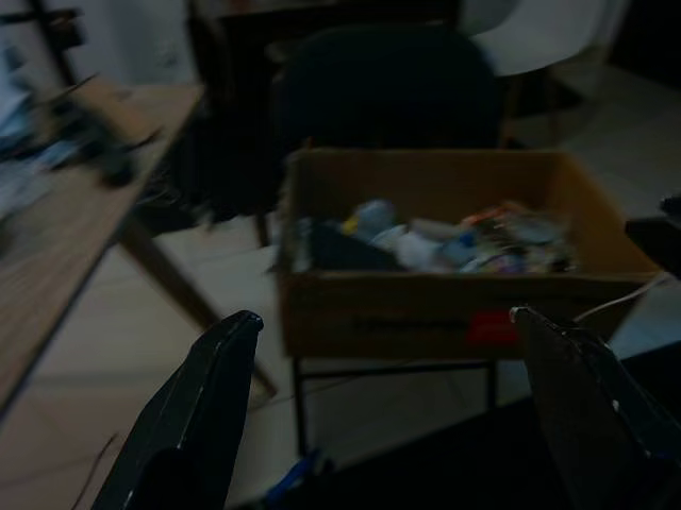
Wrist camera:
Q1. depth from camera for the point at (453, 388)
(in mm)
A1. 985 mm

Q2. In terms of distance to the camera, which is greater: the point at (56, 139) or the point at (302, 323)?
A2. The point at (302, 323)

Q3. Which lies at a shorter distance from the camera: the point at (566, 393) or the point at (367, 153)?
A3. The point at (566, 393)

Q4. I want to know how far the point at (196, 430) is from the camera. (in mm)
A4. 71 mm

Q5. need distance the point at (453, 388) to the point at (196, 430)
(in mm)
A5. 991 mm

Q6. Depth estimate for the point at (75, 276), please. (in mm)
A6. 309 mm

